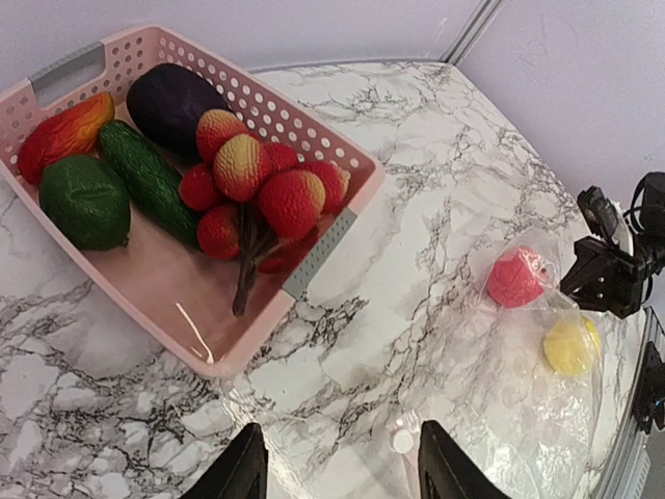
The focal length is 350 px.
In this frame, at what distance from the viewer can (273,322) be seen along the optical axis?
0.183m

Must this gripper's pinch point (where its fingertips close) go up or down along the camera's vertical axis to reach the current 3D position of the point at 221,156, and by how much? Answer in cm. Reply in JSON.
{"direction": "up", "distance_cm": 11.2}

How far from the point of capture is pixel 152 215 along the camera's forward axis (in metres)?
0.254

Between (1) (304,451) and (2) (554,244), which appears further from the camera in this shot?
(2) (554,244)

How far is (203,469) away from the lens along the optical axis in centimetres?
19.8

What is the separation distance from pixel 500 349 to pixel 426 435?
30.0 cm

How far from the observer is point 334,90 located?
44.8 cm

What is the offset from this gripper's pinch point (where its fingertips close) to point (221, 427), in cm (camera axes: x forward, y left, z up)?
(12.4, 8.3, -6.7)

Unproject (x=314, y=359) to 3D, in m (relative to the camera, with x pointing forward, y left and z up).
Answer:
(0.267, 0.019, -0.081)

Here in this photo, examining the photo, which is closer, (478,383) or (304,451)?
(304,451)

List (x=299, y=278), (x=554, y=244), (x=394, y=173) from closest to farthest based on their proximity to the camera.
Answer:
(x=299, y=278)
(x=394, y=173)
(x=554, y=244)

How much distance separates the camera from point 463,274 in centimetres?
37.0

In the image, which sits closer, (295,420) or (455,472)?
(455,472)

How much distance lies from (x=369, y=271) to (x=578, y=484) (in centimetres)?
36.9

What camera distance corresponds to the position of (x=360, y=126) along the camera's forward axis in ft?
1.405

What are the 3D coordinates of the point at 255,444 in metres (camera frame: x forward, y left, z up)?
(0.082, 0.022, -0.050)

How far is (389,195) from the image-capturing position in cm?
38.6

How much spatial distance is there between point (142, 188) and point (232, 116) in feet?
0.319

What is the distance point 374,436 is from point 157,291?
203mm

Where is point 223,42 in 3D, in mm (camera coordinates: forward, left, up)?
(360, 141, 263)

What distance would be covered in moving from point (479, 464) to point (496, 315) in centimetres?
16.4

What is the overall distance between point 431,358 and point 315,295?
122 mm

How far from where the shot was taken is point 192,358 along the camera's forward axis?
0.157 m

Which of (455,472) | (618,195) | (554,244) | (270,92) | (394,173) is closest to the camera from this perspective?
(455,472)

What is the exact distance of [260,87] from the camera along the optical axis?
276mm

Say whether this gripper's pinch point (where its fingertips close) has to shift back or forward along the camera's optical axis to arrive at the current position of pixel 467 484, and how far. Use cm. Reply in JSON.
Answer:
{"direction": "back", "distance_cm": 3.4}

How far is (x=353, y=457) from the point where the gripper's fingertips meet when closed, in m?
0.178
